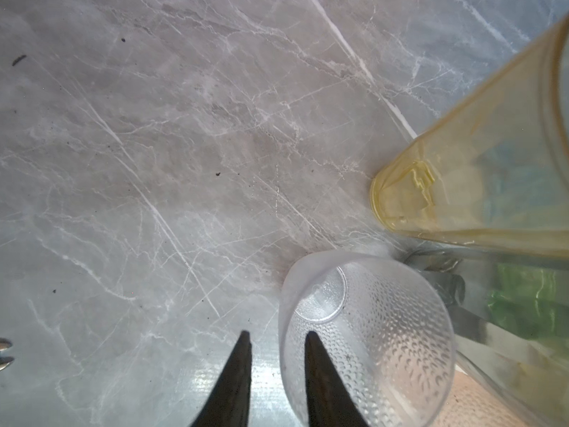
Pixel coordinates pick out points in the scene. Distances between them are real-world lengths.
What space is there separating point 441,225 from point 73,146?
260mm

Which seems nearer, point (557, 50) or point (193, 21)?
point (557, 50)

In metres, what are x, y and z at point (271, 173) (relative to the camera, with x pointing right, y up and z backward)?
(-0.012, 0.032, -0.199)

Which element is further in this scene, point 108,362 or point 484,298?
point 108,362

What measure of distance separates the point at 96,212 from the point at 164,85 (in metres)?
0.109

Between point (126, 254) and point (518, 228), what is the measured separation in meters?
0.231

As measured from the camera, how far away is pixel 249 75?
0.651 ft

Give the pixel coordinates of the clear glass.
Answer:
[371,332]

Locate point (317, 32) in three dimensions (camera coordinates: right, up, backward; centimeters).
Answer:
(2.8, 14.7, -20.6)

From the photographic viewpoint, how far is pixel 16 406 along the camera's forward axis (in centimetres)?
17.5

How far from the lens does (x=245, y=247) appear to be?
0.195 meters

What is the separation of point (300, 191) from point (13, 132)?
226mm

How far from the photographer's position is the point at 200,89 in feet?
0.636

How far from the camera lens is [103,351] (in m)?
0.182

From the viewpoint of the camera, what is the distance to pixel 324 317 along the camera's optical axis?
20.0 centimetres

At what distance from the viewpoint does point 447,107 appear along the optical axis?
0.217 m

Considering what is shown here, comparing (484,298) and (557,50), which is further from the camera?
(484,298)

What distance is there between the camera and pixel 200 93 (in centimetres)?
19.4

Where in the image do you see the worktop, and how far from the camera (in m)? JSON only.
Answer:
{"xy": [131, 166], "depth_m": 0.187}
